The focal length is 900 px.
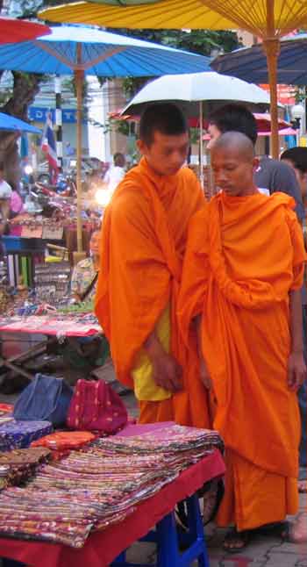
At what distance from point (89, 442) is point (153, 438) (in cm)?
25

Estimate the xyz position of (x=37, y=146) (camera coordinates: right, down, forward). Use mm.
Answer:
(-5050, -5965, 38938)

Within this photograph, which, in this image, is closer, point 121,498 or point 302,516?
point 121,498

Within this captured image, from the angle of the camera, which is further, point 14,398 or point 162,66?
point 162,66

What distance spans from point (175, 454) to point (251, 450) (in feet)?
2.07

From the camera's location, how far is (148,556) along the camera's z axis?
12.6 feet

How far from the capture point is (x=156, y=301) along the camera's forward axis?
3.65 meters

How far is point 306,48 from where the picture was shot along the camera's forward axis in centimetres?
737

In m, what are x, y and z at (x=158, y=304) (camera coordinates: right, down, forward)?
(0.02, 0.08, 3.65)

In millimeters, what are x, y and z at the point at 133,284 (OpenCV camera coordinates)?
(-80, 5, 3631)

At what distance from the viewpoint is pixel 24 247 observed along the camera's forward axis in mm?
8727

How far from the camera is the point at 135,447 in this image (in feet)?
10.6

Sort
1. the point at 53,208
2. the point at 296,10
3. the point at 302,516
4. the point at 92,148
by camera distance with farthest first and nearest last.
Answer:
the point at 92,148, the point at 53,208, the point at 296,10, the point at 302,516

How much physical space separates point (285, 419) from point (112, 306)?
0.85m

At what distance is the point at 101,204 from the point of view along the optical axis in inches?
493

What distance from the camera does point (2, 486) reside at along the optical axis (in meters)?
2.86

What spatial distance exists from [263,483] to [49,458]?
1.00 metres

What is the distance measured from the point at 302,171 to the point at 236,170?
143cm

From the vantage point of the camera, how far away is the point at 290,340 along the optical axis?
3740mm

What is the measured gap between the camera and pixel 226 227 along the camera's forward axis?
11.9 feet

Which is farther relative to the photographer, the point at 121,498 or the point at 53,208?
the point at 53,208

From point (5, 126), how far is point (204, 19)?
319 inches

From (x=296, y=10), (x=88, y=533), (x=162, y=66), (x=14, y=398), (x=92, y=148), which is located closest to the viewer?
(x=88, y=533)
